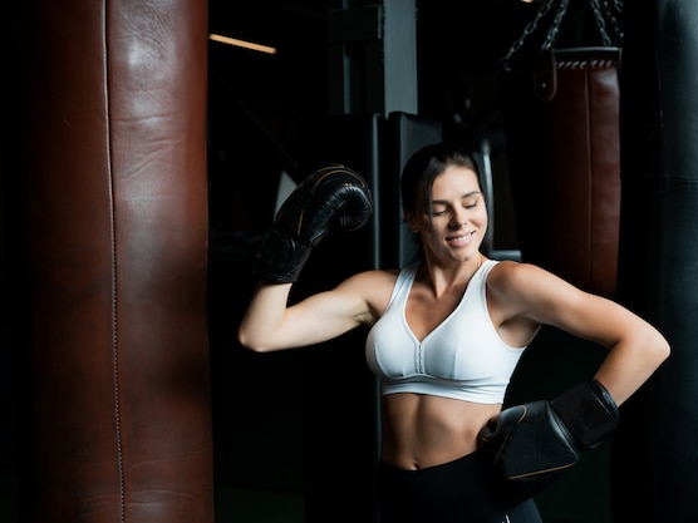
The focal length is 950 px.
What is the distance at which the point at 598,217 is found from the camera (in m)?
3.41

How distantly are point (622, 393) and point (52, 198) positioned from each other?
47.6 inches

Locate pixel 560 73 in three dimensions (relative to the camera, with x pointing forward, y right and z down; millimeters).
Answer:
(3395, 755, -672)

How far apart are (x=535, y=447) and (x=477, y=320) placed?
10.7 inches

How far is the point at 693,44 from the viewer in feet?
7.14

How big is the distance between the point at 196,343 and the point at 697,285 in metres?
1.14

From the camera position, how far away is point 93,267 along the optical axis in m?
1.97

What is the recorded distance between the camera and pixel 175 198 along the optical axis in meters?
2.04

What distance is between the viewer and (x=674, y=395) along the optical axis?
218cm

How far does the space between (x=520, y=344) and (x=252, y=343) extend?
1.87 ft

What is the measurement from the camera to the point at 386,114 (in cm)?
261

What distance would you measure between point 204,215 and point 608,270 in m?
1.78

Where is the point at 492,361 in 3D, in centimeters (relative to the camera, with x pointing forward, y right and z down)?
(188, 28, 20)

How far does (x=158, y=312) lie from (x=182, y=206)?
0.24 meters

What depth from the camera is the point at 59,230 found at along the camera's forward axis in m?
1.98

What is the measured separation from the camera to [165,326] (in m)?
2.03

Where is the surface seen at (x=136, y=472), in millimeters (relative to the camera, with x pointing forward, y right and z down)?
(2009, -446, 442)

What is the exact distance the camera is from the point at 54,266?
6.50ft
